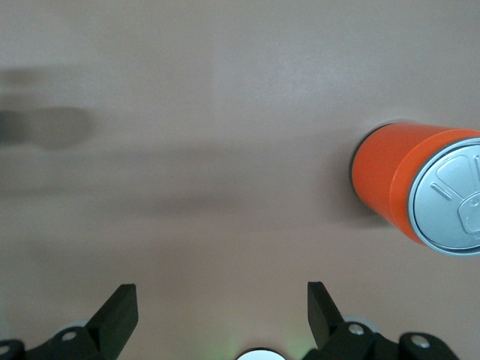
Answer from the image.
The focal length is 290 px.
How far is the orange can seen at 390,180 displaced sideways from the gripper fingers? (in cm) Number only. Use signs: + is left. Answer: -23.0
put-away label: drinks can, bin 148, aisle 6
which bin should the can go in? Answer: the can should go in bin 148.
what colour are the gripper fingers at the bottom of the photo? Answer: black
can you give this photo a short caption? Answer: orange can on a plain surface
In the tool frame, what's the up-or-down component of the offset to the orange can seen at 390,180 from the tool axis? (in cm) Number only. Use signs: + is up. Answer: +3.1
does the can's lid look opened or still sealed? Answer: the lid looks still sealed.
